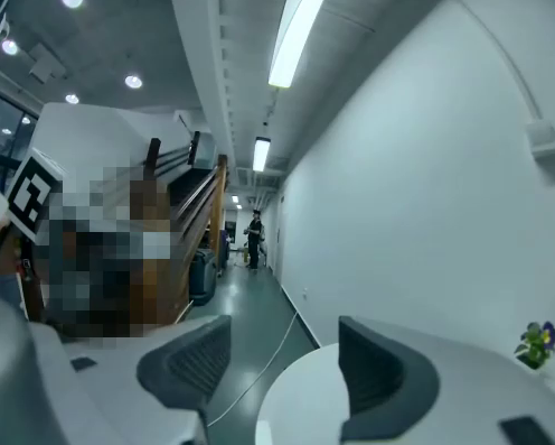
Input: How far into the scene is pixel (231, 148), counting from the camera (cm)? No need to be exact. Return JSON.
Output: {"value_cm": 278}
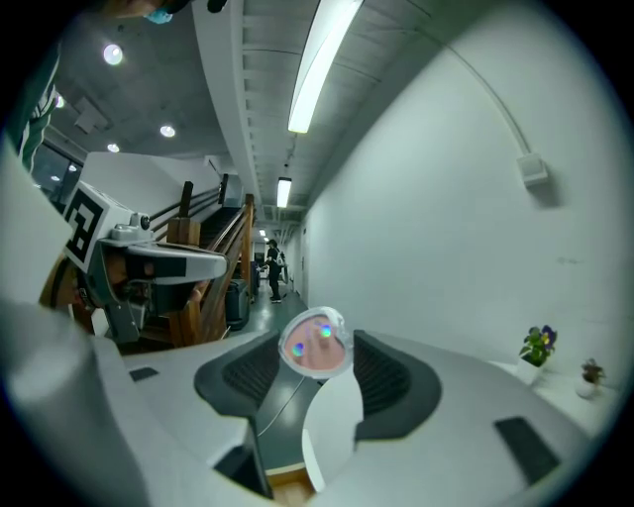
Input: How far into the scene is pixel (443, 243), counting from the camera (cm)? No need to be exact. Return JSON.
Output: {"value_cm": 54}
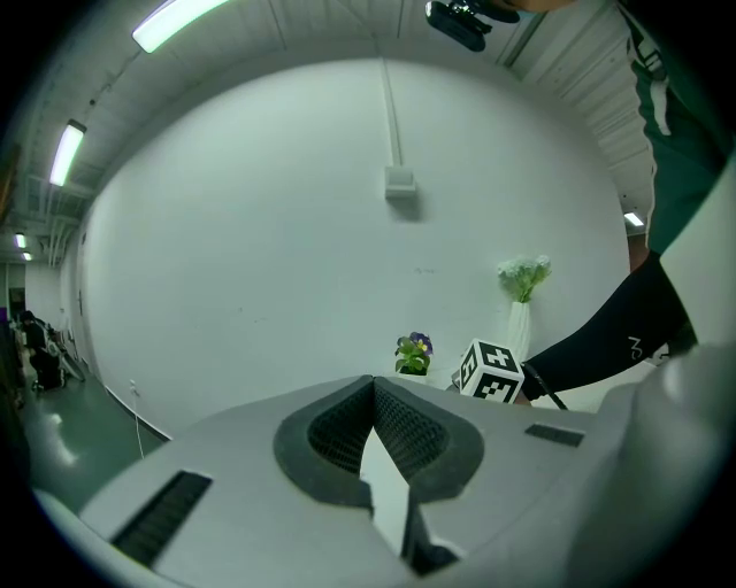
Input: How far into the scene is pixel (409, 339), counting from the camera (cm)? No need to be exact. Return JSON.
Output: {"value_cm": 42}
